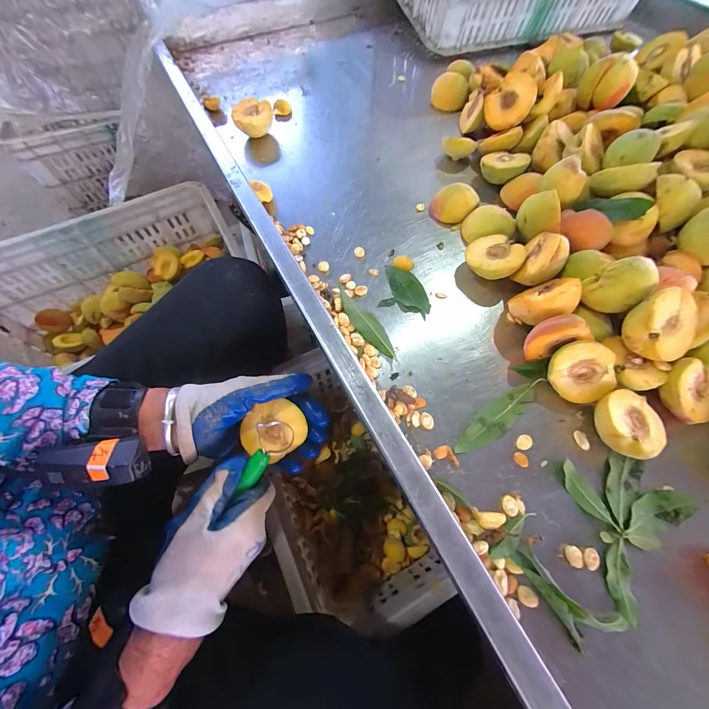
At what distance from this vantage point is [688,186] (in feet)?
1.074

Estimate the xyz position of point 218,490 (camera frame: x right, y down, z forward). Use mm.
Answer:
(-114, 114, 254)

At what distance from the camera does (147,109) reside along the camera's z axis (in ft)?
2.080

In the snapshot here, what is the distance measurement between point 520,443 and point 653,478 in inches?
4.76

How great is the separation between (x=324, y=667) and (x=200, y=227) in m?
0.813

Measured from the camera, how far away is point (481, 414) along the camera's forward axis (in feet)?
0.986

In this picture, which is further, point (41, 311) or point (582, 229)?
point (41, 311)

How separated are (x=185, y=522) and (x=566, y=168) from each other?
0.546m

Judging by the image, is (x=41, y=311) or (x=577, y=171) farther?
(x=41, y=311)

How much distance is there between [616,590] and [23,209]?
157.1 cm

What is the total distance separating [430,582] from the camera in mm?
367

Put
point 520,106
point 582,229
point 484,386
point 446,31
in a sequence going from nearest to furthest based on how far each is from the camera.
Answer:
point 484,386
point 582,229
point 520,106
point 446,31

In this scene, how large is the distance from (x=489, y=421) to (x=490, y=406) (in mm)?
16

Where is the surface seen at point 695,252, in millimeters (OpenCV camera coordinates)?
(376, -113, 333)

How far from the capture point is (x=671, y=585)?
24.6cm

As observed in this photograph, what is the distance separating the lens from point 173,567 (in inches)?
8.80

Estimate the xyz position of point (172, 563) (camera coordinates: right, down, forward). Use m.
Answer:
(-0.136, 0.156, 0.225)

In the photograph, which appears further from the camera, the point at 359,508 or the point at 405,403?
the point at 359,508

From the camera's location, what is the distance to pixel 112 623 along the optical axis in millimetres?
235

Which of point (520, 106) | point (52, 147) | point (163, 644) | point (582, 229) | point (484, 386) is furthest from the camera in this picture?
point (52, 147)

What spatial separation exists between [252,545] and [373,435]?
0.136 metres

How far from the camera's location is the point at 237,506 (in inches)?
10.05

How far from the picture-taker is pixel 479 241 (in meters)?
0.377
